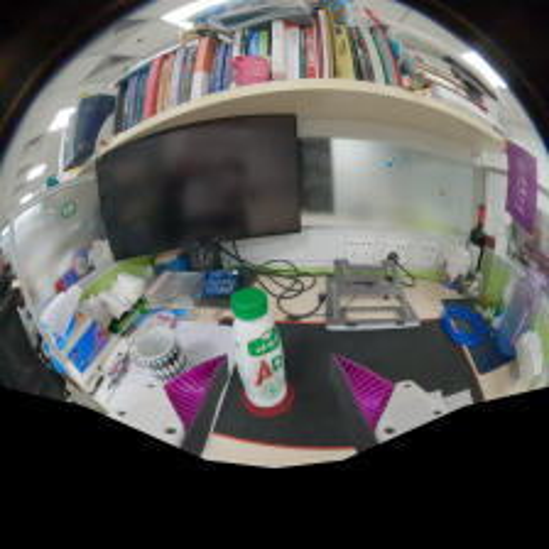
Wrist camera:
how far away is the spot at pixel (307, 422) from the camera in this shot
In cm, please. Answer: 26.6
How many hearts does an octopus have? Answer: Three hearts
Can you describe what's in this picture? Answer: It shows a cluttered office desk with a monitor, a shelf full of books above it, and a white bottle standing between two gripper fingers.
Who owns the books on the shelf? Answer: I can't tell from the photo who owns them.
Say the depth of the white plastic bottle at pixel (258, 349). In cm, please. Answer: 22.8
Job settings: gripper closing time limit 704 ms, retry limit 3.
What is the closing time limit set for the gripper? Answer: The closing time limit is 704 ms.
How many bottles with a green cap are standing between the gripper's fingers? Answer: There is one.
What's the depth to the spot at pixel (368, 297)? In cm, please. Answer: 54.6
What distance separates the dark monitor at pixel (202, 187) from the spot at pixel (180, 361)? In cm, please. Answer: 39.8
